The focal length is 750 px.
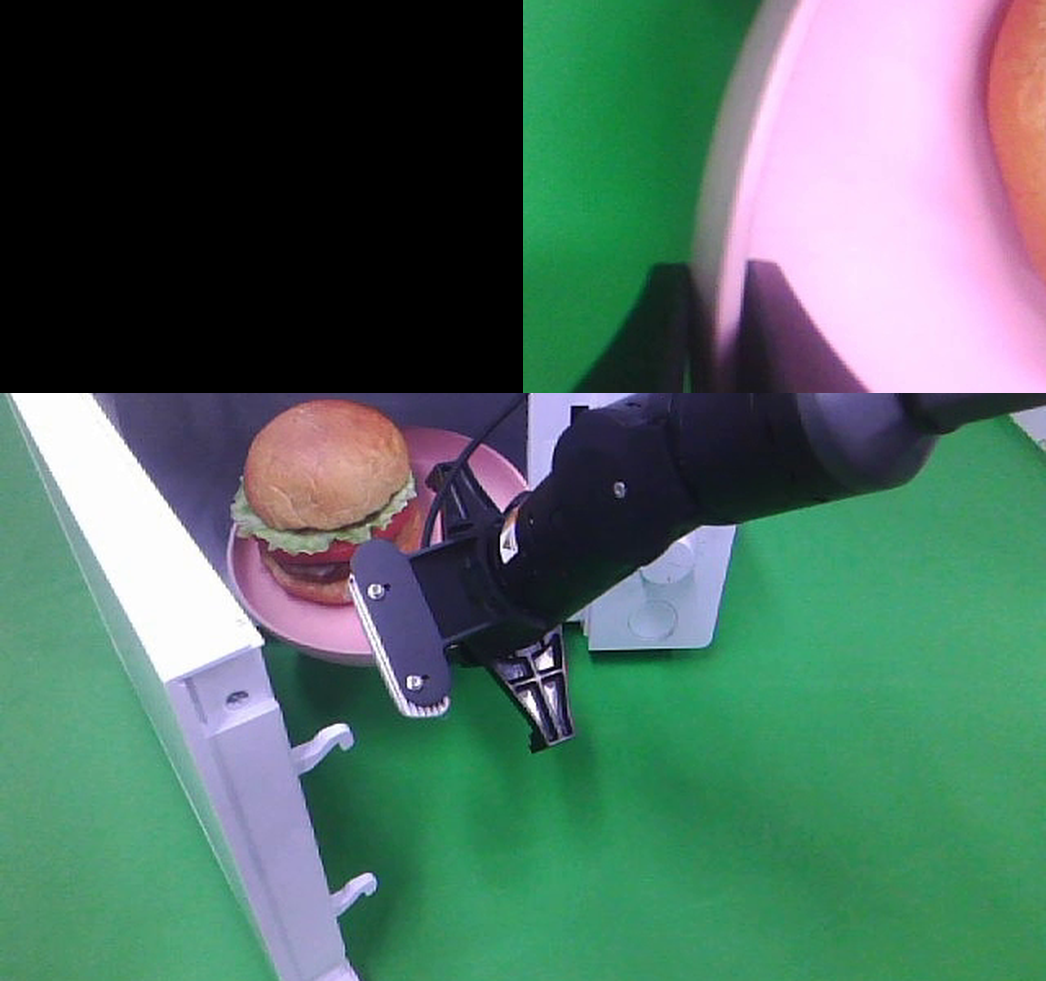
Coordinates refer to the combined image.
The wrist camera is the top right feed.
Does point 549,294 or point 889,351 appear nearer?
point 889,351

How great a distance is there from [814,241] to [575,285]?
0.093m

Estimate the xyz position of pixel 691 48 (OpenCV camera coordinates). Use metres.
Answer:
(-0.026, -0.042, 0.212)

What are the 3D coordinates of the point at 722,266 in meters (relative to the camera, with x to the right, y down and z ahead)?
(-0.009, 0.010, 0.105)

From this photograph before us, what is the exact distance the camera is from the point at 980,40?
0.511 feet

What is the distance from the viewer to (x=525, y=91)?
18.2 centimetres

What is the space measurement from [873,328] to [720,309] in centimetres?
5.2

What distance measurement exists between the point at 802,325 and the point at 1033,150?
0.073 metres

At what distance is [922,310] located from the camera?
0.512 feet

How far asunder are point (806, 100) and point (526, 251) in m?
0.098

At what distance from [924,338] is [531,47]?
0.113 meters

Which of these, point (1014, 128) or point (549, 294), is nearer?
point (1014, 128)

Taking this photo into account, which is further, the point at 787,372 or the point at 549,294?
the point at 549,294

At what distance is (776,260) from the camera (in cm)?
13.2

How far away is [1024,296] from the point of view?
0.560ft

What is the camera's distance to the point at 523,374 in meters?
0.201

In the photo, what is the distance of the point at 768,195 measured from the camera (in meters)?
0.129

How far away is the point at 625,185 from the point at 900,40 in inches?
3.78

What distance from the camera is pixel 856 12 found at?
13.4 centimetres

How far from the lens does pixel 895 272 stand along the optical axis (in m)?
0.151

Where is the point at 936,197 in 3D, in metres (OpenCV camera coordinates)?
(0.030, 0.000, 0.156)

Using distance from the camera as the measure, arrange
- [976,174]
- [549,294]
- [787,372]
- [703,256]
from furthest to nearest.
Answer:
1. [549,294]
2. [976,174]
3. [703,256]
4. [787,372]

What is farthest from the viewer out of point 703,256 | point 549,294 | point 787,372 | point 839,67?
point 549,294
